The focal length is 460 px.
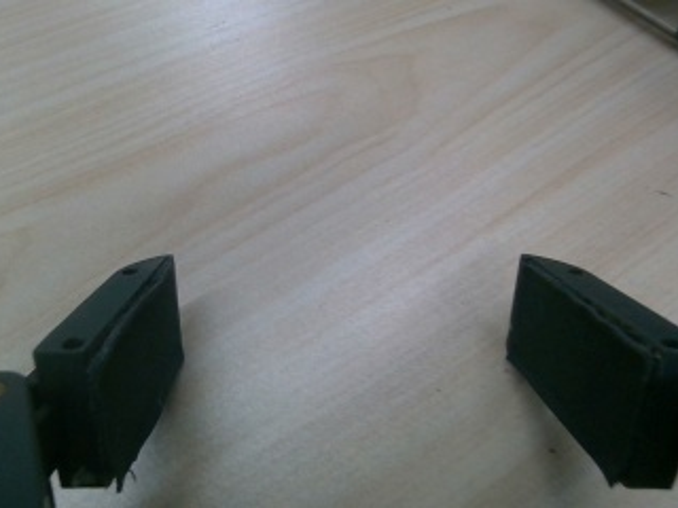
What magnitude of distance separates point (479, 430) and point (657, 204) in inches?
3.22

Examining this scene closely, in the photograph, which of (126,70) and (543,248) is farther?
(126,70)

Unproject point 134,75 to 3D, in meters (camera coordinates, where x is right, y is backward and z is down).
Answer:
(-0.065, -0.141, -0.057)

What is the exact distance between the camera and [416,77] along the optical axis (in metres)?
0.148

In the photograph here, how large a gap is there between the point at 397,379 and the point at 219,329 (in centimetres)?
4.2

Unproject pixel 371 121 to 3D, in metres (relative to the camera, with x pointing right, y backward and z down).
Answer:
(0.009, -0.138, -0.039)

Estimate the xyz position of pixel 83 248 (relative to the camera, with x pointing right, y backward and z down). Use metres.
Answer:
(-0.065, -0.111, -0.001)

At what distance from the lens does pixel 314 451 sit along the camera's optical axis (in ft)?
0.308

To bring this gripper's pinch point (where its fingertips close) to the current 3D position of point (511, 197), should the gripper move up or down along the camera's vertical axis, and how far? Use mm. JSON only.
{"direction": "up", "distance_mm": 23}

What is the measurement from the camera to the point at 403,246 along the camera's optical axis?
0.388 feet

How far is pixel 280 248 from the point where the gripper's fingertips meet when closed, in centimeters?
1.7

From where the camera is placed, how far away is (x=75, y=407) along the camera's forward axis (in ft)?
0.189

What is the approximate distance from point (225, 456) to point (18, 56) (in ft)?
0.472

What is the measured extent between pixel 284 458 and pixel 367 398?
0.83 inches

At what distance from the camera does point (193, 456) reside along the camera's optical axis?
9.1cm

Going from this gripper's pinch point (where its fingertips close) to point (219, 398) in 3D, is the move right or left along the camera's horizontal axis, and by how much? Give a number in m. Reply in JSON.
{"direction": "left", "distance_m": 0.025}

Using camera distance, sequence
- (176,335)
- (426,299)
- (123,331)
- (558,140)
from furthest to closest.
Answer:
(558,140) > (426,299) > (176,335) > (123,331)

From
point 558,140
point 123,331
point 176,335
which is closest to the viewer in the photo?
point 123,331

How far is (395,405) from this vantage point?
10.0 cm

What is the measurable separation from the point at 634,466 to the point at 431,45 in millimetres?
134

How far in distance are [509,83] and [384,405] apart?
10.9 cm

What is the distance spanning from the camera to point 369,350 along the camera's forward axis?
105 mm

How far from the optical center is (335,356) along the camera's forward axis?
0.340 feet

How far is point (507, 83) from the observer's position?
14.9cm

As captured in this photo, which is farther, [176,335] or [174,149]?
[174,149]

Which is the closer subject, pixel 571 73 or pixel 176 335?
pixel 176 335

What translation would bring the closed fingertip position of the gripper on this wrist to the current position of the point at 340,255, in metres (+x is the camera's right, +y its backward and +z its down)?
(0.001, -0.002, -0.007)
